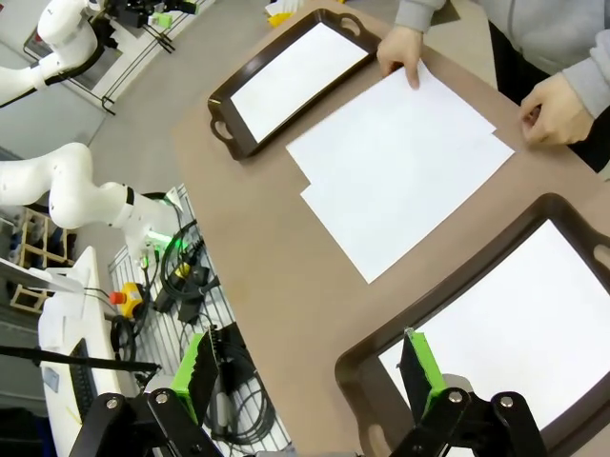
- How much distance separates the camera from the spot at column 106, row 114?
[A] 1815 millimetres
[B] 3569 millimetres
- B
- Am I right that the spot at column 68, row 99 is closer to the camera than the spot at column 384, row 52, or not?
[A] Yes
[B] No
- B
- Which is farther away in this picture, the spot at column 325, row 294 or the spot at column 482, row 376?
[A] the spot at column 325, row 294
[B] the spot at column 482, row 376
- A
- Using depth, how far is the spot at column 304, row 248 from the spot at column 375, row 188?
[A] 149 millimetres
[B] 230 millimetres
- A
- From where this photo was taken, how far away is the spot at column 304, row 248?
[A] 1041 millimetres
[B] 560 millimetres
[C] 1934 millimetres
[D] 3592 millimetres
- B
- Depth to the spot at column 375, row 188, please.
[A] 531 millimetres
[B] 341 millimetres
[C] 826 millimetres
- A
